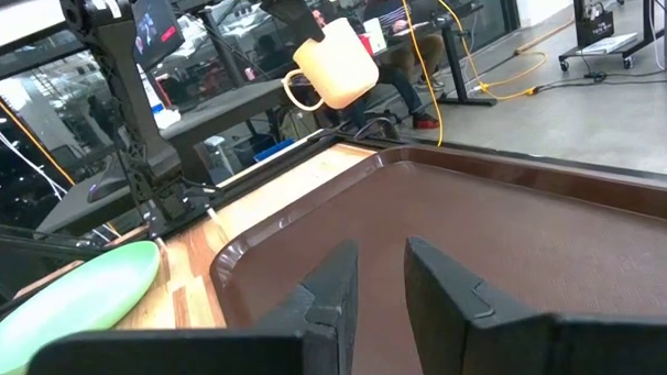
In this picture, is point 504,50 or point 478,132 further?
point 504,50

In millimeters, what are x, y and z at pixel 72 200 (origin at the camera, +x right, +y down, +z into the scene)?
(-787, 40, 1089)

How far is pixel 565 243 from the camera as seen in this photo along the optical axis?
0.30 m

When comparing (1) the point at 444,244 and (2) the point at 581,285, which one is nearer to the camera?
(2) the point at 581,285

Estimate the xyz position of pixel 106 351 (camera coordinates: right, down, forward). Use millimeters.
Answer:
(-22, 16, 35)

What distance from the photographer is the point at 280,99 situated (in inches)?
44.57

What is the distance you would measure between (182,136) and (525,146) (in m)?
2.03

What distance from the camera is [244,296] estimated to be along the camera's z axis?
0.42 meters

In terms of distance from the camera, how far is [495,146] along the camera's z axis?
2.37 m

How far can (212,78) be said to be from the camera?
344.4 cm

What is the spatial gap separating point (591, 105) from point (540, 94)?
54.3 cm

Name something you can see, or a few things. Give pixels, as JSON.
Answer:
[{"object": "side handle", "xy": [305, 92]}]

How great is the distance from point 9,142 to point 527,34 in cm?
550.1

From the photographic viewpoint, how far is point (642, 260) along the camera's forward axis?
0.834 feet

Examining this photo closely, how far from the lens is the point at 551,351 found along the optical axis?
3.8cm

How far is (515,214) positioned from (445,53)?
3.50m

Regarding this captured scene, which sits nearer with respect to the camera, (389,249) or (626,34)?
(389,249)

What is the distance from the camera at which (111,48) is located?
529 millimetres
